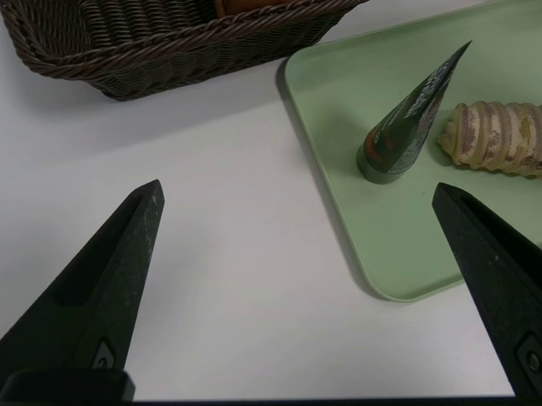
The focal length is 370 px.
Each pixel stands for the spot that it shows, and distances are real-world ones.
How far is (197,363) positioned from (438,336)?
20.1cm

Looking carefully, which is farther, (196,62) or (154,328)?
(196,62)

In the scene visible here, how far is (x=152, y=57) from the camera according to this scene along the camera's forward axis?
268mm

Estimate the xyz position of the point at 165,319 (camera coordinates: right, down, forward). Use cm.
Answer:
(-8.8, 9.7, 30.1)

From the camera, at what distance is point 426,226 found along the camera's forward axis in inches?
13.07

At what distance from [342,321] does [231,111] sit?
22.3 centimetres

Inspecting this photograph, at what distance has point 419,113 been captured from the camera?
0.231m

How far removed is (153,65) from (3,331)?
0.821 feet

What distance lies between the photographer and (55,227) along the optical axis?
32.2 centimetres

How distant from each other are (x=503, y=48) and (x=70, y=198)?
475 millimetres

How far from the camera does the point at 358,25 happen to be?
0.406 metres

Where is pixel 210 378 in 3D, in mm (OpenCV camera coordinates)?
(-48, 140, 288)

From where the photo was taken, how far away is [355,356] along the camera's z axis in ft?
0.975

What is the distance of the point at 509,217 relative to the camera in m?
0.338

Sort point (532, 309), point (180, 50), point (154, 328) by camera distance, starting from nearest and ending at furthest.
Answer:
point (532, 309)
point (180, 50)
point (154, 328)

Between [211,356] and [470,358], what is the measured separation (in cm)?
21.4

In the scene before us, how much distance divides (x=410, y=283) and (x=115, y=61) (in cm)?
29.6

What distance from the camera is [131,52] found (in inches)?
10.42

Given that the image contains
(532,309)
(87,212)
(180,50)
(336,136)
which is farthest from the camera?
(336,136)

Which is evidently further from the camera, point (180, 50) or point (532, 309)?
point (180, 50)

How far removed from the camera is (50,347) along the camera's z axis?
65 millimetres

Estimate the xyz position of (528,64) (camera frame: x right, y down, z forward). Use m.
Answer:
(0.280, -0.151, 0.392)

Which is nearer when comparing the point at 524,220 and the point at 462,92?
the point at 524,220
